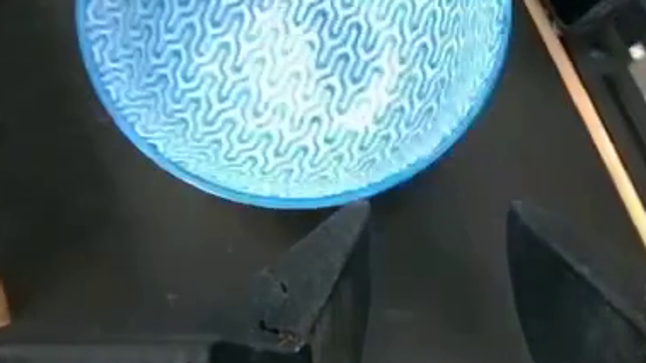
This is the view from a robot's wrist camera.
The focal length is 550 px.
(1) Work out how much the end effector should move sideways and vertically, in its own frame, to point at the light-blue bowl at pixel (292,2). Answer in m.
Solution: 0.042 m left, 0.033 m up
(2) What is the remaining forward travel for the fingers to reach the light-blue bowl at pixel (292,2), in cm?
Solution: 8.3 cm
